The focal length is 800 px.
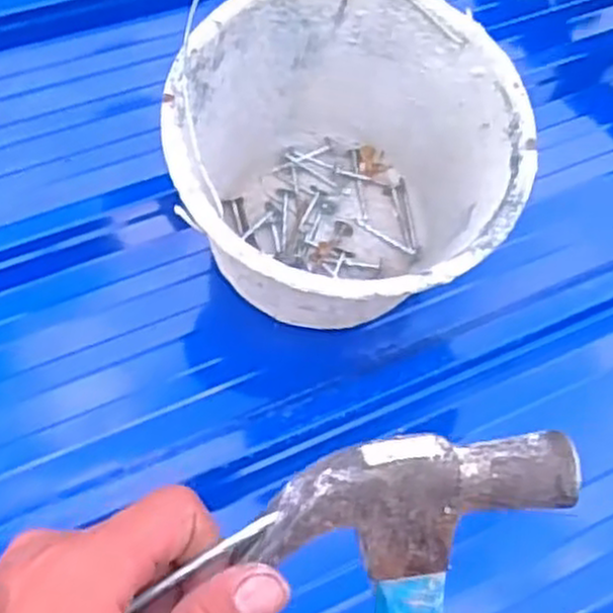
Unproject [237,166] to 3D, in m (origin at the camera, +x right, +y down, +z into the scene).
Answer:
(-0.061, -0.124, 0.705)

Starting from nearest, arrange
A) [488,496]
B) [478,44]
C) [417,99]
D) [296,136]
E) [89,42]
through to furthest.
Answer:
[488,496], [478,44], [417,99], [296,136], [89,42]

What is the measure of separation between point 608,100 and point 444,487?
2.430ft

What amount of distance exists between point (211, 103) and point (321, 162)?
141mm

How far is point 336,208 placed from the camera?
0.714 m

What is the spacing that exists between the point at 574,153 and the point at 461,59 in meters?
0.283

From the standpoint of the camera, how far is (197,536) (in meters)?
0.276

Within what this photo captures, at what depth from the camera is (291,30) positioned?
0.626 m

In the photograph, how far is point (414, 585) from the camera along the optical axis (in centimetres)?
29.1

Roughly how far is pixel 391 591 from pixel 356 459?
53 mm

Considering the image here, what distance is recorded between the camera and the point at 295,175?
2.359 feet

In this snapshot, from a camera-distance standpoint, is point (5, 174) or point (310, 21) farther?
point (5, 174)

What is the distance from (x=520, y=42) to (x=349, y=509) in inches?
31.28

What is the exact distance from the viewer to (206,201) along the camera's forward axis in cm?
51.9

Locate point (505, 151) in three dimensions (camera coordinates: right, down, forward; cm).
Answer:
(14.6, -11.4, 58.8)

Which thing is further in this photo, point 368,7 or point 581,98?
point 581,98

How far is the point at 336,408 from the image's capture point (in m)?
0.628

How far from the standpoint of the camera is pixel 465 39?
23.81 inches

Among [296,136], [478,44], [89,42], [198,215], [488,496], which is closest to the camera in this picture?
[488,496]

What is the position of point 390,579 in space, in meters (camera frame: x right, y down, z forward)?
(0.030, 0.097, 0.287)

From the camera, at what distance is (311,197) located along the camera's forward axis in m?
0.712

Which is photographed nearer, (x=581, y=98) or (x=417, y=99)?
(x=417, y=99)

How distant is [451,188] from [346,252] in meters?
0.104
